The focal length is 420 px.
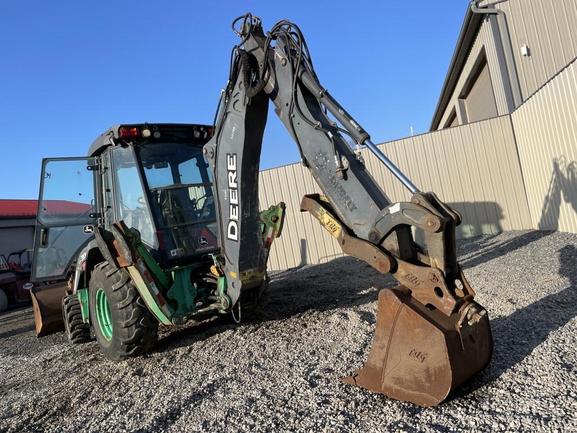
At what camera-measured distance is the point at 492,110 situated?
13367 mm

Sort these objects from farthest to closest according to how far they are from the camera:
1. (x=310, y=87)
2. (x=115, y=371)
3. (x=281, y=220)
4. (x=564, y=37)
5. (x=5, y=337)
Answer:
(x=564, y=37), (x=5, y=337), (x=281, y=220), (x=115, y=371), (x=310, y=87)

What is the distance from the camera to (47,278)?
21.6ft

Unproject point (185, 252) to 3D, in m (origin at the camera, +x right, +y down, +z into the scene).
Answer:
(-1.14, 0.40, 4.66)

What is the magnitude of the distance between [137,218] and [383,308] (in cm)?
314

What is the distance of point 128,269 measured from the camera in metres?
4.32

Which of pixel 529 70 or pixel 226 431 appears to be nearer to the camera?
pixel 226 431

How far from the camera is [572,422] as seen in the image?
7.41 ft

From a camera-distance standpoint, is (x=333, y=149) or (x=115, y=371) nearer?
(x=333, y=149)

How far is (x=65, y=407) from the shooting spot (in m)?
3.57

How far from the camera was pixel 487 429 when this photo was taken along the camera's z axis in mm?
2301

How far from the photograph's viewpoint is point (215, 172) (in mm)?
4332

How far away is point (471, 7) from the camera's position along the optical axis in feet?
37.3

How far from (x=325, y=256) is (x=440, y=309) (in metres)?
8.46

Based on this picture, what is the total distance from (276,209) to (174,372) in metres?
2.15

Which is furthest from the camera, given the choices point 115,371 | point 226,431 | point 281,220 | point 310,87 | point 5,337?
point 5,337

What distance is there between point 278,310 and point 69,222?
345cm

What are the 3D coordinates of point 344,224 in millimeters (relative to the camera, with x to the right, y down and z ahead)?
(411, 56, 3068)

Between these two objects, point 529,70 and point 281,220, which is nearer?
point 281,220

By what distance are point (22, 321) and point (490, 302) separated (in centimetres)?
958

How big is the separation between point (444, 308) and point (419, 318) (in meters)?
0.17

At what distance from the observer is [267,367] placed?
369 cm

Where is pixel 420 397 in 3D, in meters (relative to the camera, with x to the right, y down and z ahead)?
(0.81, 1.12, 2.58)
